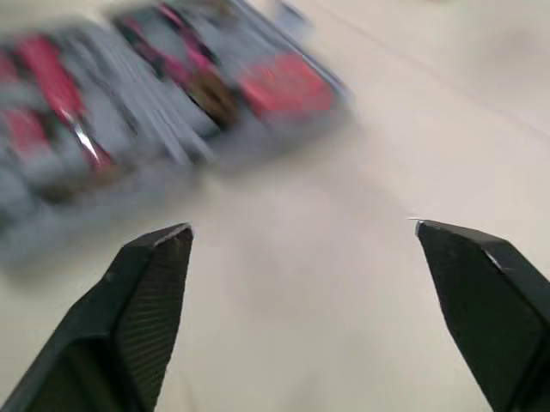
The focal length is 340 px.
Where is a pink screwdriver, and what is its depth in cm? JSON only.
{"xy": [39, 53], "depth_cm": 25.0}
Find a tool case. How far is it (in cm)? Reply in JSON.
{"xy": [151, 119], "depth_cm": 21.1}
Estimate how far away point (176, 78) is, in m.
0.237
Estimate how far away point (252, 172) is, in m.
0.206
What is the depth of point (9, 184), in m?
0.185
